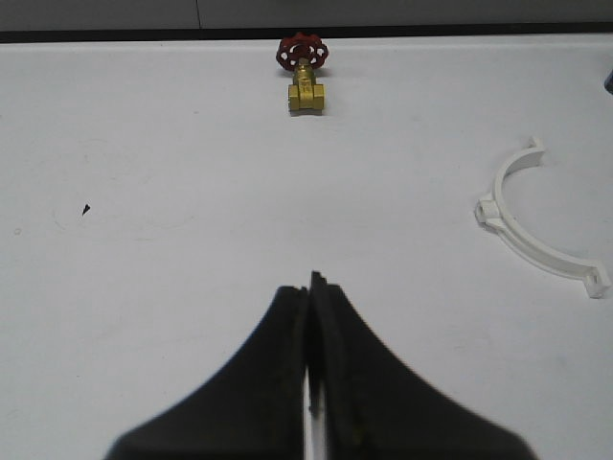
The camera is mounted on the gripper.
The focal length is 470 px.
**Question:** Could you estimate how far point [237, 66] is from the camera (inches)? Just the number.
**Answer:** 19.7

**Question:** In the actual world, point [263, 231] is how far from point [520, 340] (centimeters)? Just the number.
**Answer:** 20.2

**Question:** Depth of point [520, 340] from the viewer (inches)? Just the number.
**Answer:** 12.9

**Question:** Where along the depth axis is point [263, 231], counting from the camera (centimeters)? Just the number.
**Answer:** 37.6

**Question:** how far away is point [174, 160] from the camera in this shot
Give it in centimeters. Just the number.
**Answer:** 41.7

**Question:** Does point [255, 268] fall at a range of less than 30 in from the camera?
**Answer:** Yes.

